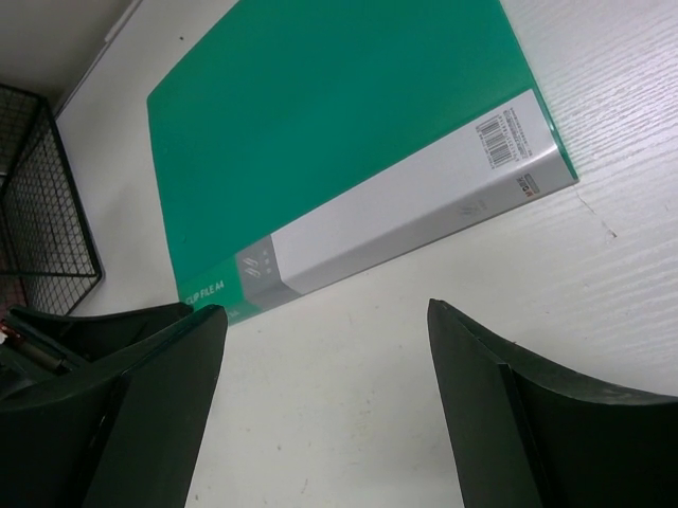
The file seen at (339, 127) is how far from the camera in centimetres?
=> About 26.5 cm
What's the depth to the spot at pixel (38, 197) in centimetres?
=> About 58.3 cm
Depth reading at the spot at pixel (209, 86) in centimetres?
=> About 34.8 cm
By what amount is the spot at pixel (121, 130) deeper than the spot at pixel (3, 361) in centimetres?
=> About 18.2 cm
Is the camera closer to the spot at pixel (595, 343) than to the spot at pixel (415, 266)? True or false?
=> True
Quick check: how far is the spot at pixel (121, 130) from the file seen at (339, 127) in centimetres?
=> About 31.4 cm
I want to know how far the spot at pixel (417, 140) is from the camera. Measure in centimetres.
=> About 23.2 cm
